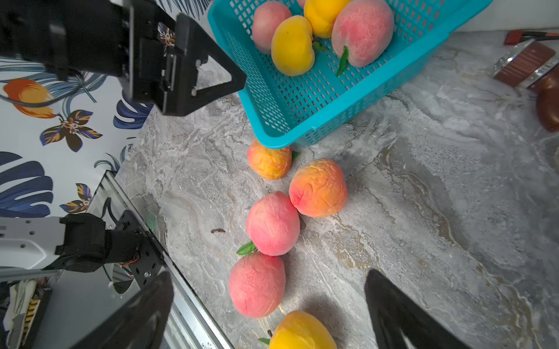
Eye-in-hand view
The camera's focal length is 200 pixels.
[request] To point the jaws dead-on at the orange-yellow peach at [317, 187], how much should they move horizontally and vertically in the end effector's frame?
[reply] 5.3 cm to the right / 3.1 cm down.
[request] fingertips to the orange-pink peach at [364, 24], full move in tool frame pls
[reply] 11.7 cm to the right / 13.2 cm up / 24.0 cm forward.
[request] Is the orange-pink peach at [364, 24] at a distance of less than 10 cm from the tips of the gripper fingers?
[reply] No.
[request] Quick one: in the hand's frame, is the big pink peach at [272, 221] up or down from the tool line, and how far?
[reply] 6.9 cm down.
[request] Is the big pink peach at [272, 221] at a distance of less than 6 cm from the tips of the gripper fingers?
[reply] No.
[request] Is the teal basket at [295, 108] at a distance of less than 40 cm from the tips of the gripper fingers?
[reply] Yes.
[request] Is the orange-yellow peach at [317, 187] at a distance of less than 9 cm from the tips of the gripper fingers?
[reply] No.
